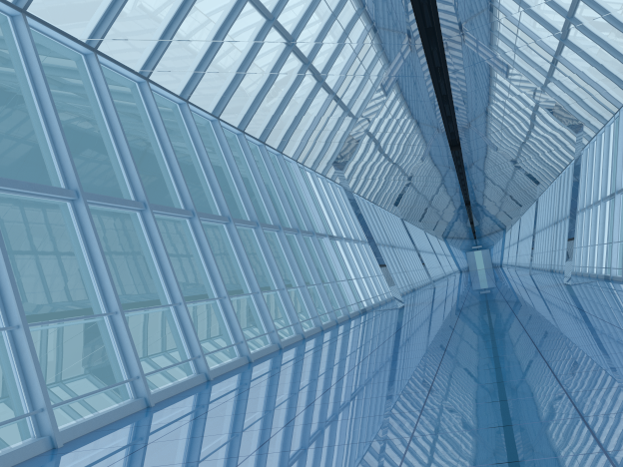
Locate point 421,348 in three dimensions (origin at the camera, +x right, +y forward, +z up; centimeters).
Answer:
(139, 1144, -138)

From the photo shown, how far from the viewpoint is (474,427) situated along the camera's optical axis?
220 inches

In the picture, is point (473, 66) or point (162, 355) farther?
point (162, 355)

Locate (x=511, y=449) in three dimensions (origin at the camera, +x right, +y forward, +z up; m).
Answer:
(1.04, 4.84, -1.07)

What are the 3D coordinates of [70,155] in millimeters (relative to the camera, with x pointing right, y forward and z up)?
(-2706, 9636, 873)

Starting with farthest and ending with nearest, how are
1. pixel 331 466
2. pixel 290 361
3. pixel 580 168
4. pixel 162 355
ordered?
pixel 162 355
pixel 580 168
pixel 290 361
pixel 331 466

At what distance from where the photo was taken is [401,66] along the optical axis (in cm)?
1158

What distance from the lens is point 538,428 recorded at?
5276 millimetres

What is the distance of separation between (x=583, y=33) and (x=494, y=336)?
4631 mm

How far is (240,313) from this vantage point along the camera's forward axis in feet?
91.5

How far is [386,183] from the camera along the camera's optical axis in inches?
1241

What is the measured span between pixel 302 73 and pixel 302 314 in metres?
18.8

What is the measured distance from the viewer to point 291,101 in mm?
14999

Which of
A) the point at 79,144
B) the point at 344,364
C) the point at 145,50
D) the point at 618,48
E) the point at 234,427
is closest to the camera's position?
the point at 234,427

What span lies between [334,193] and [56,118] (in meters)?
16.5

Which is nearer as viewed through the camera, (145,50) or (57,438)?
(57,438)

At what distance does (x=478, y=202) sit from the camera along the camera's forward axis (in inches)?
1648

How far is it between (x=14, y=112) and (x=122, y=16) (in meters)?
31.0

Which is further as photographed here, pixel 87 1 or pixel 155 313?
pixel 155 313

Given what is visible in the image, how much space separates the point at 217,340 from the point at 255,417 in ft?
67.7

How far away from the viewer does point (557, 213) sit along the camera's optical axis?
4344 cm

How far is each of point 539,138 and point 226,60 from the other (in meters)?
14.4

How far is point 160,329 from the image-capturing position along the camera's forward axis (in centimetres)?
2923
